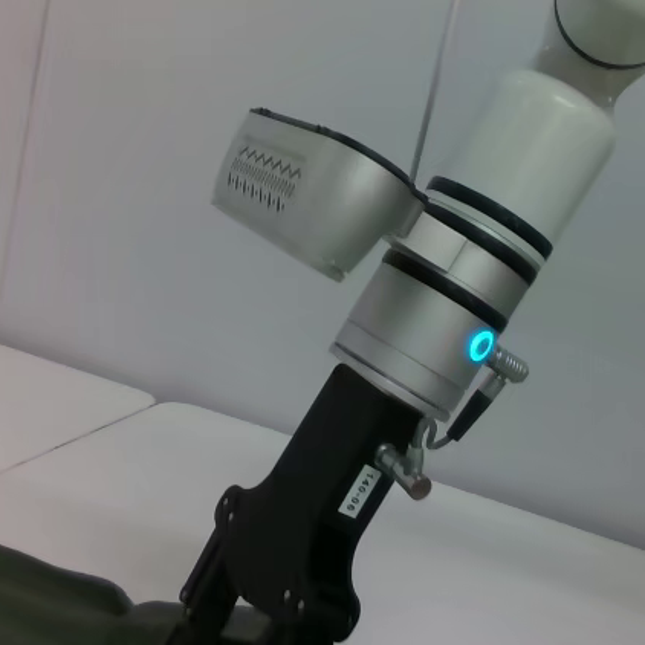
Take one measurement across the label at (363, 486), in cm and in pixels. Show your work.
Actual size ≈ 2.4 cm
Edges: (345, 516), (374, 469)
Size in the image = √((374 - 345)² + (516 - 469)²) = 55 px
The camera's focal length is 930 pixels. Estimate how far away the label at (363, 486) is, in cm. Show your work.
Distance from the camera = focal length · actual size / size in the image = 930 · 2.4 / 55 = 40.6 cm
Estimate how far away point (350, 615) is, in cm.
41.1
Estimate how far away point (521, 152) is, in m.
0.404
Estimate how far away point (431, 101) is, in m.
0.781
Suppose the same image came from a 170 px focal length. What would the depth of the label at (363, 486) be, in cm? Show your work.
Distance from the camera = focal length · actual size / size in the image = 170 · 2.4 / 55 = 7.4 cm
